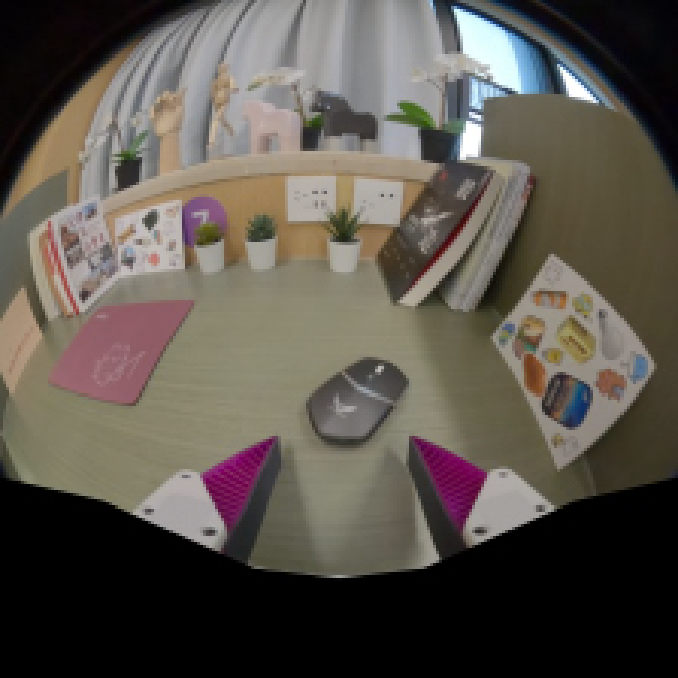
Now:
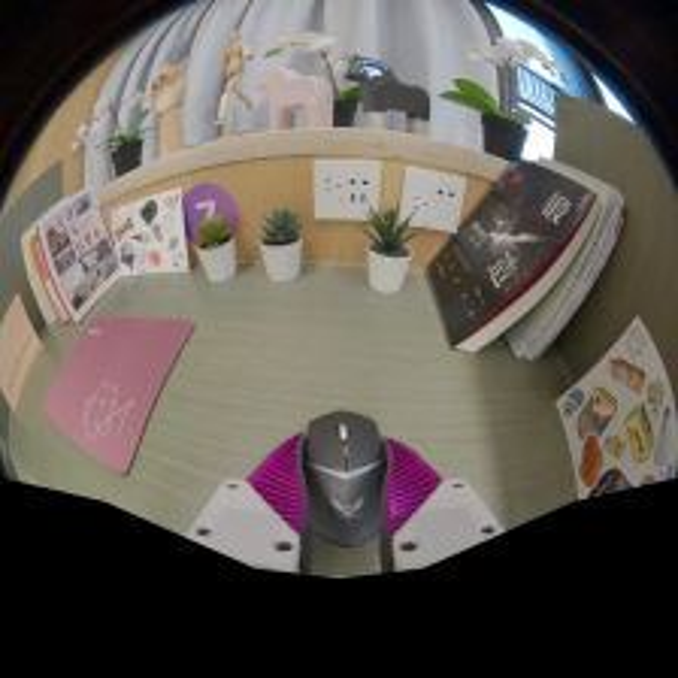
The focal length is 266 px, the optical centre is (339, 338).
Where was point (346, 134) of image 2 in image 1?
[309, 156]
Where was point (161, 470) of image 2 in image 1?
[169, 394]
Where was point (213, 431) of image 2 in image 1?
[213, 361]
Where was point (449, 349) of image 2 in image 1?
[393, 307]
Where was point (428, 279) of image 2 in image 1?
[378, 264]
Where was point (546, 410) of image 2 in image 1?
[483, 344]
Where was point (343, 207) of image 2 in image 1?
[308, 211]
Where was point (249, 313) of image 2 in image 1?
[238, 291]
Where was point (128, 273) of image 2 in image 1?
[128, 274]
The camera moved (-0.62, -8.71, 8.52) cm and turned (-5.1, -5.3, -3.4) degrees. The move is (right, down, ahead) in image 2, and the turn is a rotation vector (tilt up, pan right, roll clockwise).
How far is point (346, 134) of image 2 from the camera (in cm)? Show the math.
Same point in image 1: (309, 156)
Lens distortion: too large to triangulate
Estimated depth: about 26.7 cm
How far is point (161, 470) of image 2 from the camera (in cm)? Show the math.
Same point in image 1: (169, 394)
Lens distortion: too large to triangulate
Estimated depth: about 16.7 cm
